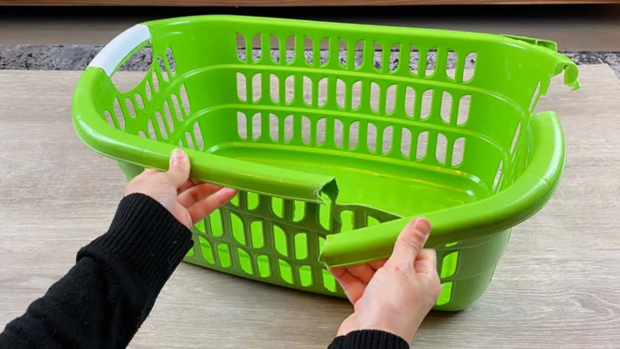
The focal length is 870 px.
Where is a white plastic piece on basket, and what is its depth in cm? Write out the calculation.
Position in the image: (120, 48)
Opposite edges: (97, 67), (147, 26)
Size in pixels = sqrt((147 - 97)**2 + (67 - 26)**2) = 65 px
Real size ~ 7.7 cm
Depth = focal length * real size / size in pixels = 870 * 7.7 / 65 = 103.1 cm
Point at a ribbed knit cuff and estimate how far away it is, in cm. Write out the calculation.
Position in the image: (144, 240)
Opposite edges: (111, 225), (184, 256)
Size in pixels = sqrt((184 - 111)**2 + (256 - 225)**2) = 79 px
Real size ~ 7.9 cm
Depth = focal length * real size / size in pixels = 870 * 7.9 / 79 = 87.0 cm
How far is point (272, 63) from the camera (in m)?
1.205
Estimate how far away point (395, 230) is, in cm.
78.1
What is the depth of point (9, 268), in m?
1.023
